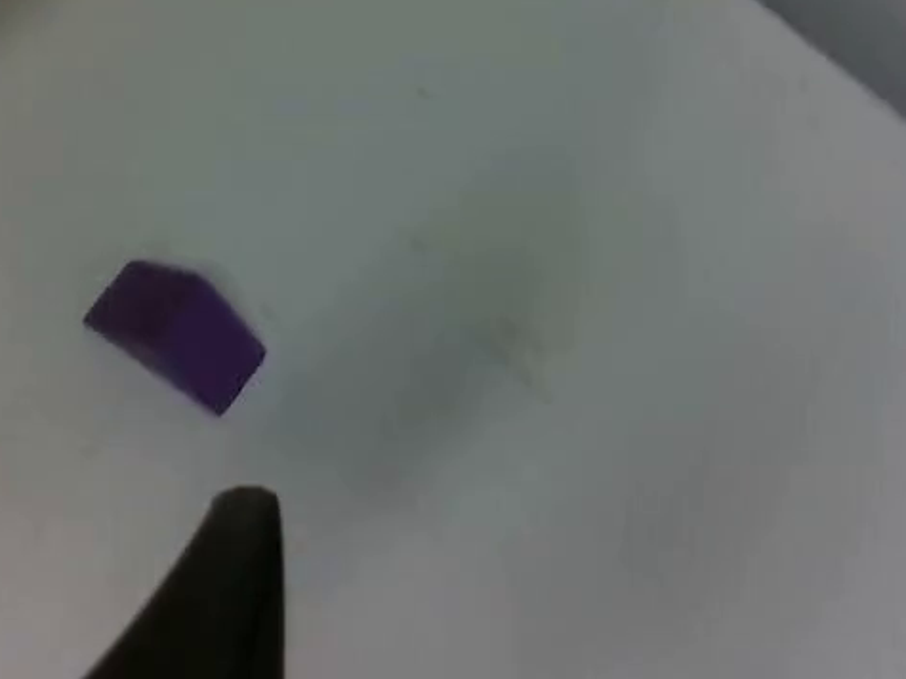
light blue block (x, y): Can't see any light blue block
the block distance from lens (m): 0.371
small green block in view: No
